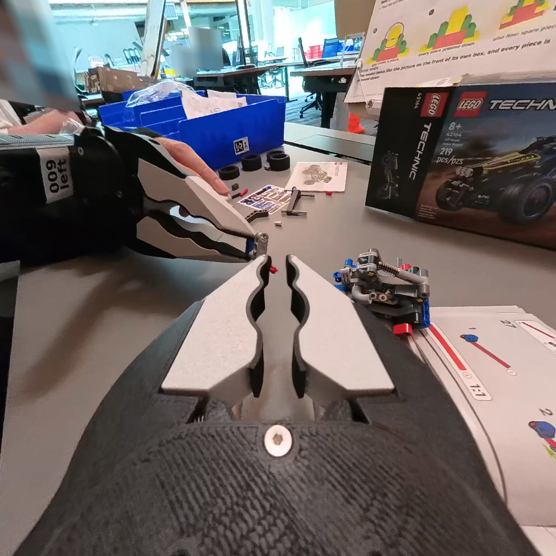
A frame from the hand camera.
Subtracting the depth of the open instruction booklet seen at 481,361 from that of the blue bin seen at 228,126 gives 337 millimetres.
The distance from the blue bin seen at 228,126 to the kit box seen at 466,156 is 438 millimetres.
From the viewpoint of this photo, the grey table seen at 331,240 is 301 millimetres away.
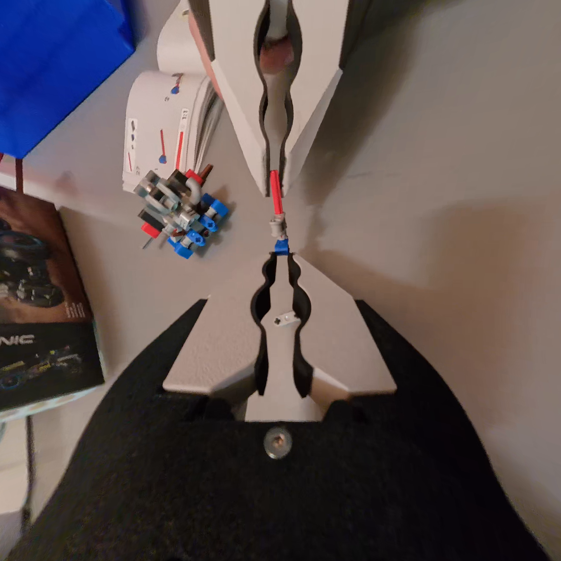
Subtracting the depth of the small blue connector seen at 281,246 from that of the open instruction booklet seen at 157,127 gives 94 millimetres.
The distance from the blue bin seen at 54,60 to the open instruction booklet seen at 157,127 is 185 millimetres.
From the viewpoint of this photo, the thin red axle seen at 277,194 is 133 millimetres away.
